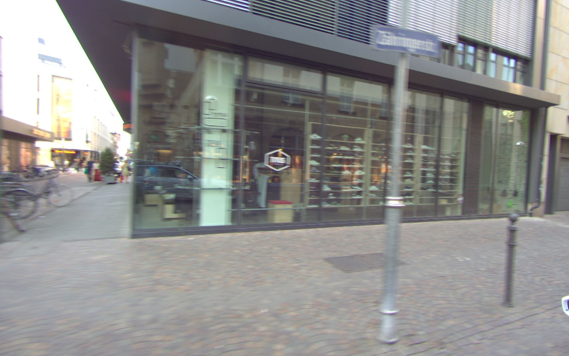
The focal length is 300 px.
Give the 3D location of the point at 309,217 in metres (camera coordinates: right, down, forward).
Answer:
(0.64, 0.96, 7.56)

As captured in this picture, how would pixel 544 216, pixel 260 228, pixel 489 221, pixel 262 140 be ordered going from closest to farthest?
pixel 260 228, pixel 489 221, pixel 544 216, pixel 262 140

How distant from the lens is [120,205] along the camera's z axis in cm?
968

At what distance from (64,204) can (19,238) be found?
509 centimetres

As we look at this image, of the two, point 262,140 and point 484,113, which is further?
point 262,140

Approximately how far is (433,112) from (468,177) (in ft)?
8.04

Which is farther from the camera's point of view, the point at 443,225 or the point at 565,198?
the point at 565,198

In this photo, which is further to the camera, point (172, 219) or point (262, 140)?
point (262, 140)

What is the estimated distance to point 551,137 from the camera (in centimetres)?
1221

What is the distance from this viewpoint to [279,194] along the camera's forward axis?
861 cm

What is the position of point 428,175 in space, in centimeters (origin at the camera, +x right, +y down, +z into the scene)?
(436, -7, 913)

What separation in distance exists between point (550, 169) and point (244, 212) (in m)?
12.8

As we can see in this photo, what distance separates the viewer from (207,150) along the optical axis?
654 cm

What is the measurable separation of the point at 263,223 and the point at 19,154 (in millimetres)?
35371

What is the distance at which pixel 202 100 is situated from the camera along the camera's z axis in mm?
6586

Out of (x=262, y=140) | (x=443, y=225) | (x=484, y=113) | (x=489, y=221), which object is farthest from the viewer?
(x=262, y=140)

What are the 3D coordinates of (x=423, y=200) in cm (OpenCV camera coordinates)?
(504, 79, 1091)

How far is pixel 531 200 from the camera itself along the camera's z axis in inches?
438

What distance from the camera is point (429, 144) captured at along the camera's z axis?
902cm

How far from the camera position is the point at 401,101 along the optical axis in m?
2.61

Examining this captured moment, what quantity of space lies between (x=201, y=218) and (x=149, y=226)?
1.08 meters

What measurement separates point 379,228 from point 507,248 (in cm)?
258

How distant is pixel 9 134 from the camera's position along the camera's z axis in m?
28.1
